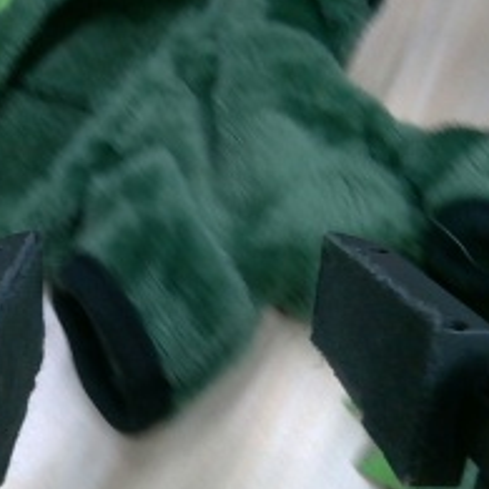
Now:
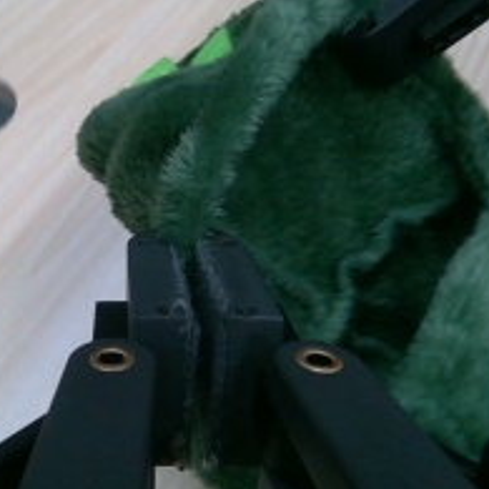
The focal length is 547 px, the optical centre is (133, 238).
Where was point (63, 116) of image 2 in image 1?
out of view
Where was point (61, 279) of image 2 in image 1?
out of view
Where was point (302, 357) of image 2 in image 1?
on the gripper
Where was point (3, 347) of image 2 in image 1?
out of view
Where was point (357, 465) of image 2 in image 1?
on the gripper
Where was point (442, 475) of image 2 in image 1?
on the gripper
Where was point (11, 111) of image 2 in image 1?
out of view
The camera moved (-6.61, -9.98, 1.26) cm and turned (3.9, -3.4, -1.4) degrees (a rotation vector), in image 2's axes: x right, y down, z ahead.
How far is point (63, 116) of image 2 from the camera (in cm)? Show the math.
Match in image 1: out of view, so can't triangulate
Estimated depth ≈ 29.1 cm
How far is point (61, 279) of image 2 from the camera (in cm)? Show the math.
Match in image 1: out of view, so can't triangulate
Estimated depth ≈ 23.9 cm
